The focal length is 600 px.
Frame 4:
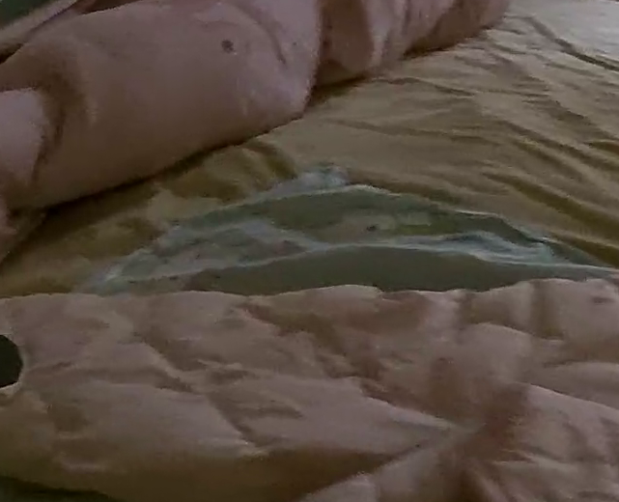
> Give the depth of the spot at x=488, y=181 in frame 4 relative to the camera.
0.508 m
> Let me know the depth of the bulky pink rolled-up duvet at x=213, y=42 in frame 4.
0.636 m
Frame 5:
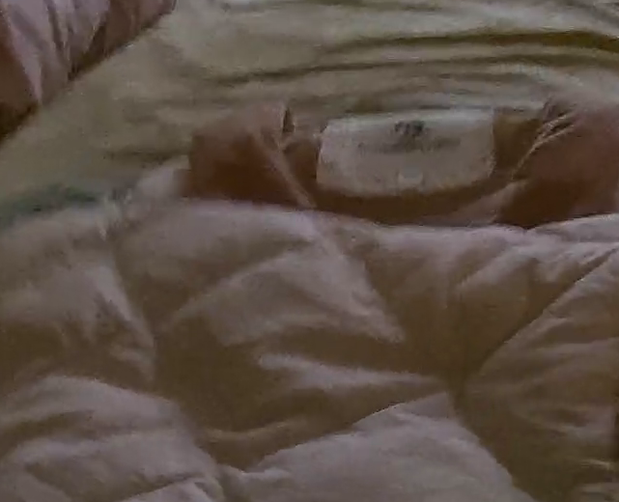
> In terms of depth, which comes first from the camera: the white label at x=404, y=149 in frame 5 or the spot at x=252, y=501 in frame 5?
The spot at x=252, y=501 in frame 5
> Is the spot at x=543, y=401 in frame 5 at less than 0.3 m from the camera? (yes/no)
Yes
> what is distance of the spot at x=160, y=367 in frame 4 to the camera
0.318 m
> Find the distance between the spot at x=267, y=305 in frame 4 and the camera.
0.360 m
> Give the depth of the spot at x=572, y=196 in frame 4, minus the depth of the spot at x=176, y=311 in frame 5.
0.268 m
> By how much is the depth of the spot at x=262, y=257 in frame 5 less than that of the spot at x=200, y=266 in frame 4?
0.278 m
